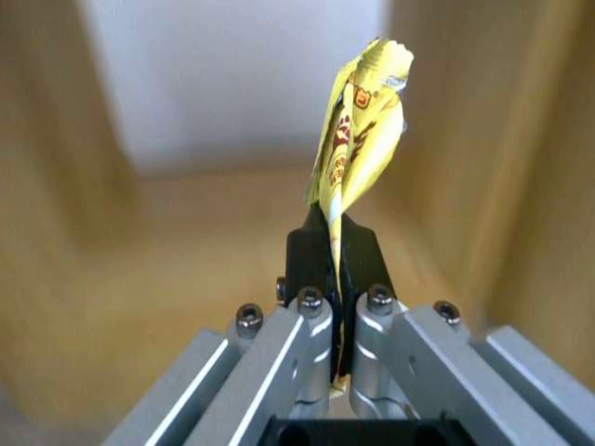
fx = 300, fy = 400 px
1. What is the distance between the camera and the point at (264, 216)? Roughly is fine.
About 34 centimetres
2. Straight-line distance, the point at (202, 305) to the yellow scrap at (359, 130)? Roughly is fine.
About 25 centimetres
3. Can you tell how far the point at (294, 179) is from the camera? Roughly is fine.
About 37 centimetres
